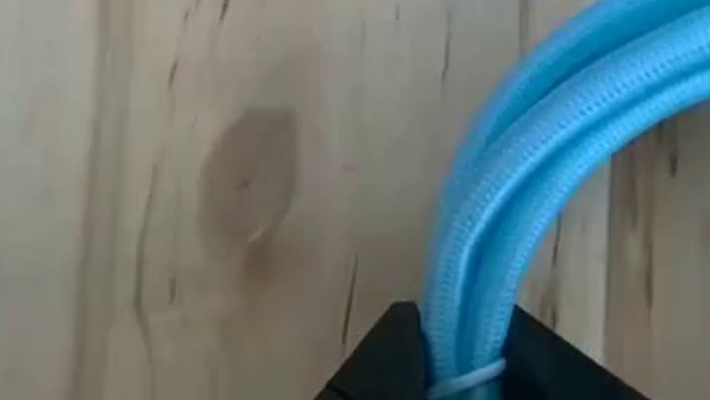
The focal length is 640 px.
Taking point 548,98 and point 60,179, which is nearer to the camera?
point 548,98

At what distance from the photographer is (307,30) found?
121 millimetres

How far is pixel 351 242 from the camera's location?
115mm

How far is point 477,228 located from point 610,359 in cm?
4.5

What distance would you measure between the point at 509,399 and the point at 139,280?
0.225ft

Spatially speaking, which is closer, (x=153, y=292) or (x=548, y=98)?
(x=548, y=98)

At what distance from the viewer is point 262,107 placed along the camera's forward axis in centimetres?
11.9

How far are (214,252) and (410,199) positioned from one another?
3.6 cm

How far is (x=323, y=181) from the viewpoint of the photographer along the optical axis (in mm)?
117

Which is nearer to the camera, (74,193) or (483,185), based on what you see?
(483,185)

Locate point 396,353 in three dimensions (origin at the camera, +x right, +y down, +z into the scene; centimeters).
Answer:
(0.6, 2.0, 8.4)

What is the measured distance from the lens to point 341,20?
12.1 centimetres

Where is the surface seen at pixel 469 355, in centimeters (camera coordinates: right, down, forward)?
(1.6, 2.1, 8.6)

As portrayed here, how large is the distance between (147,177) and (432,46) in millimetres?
57

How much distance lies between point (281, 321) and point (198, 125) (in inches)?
1.52

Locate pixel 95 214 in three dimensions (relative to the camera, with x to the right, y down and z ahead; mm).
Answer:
(-46, 3, 118)

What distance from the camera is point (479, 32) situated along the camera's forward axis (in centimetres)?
11.9

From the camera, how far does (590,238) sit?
0.113 metres

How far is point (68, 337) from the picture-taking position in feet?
0.379

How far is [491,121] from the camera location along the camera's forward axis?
0.095 m
